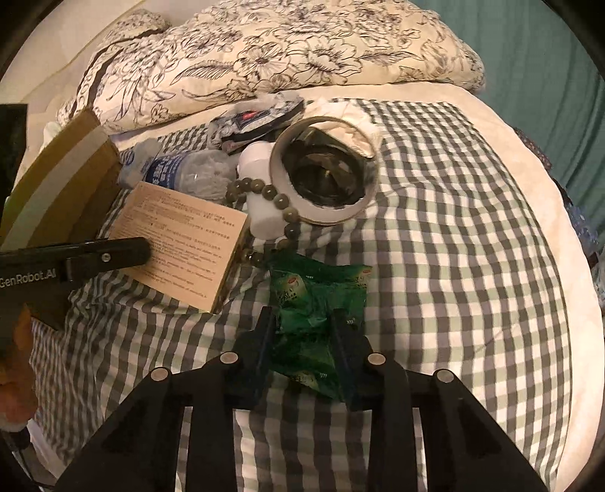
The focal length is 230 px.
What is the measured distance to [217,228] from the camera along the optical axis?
15.2cm

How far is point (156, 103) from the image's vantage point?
33.9 cm

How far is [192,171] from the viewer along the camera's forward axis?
0.178 metres

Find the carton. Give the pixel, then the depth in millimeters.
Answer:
(182, 242), 146 millimeters

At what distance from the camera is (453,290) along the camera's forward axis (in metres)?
0.138

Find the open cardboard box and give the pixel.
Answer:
(68,181)

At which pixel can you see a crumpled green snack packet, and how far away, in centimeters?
(321, 299), 13.4 centimeters

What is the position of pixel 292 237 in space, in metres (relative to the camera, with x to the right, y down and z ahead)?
(-0.008, -0.013, 0.179)

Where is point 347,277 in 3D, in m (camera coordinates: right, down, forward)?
(0.029, 0.015, 0.146)

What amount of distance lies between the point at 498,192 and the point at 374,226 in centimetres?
14.3

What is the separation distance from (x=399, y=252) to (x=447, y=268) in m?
0.040

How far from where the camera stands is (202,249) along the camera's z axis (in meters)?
0.147

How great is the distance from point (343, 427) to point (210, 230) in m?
0.152

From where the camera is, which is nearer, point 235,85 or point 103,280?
point 103,280

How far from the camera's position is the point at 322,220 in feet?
0.580

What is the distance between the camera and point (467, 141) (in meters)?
0.206

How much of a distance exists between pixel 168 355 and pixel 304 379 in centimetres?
10.3

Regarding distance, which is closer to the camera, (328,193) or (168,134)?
(328,193)

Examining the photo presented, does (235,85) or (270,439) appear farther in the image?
(235,85)

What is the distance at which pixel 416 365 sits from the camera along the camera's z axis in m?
0.119
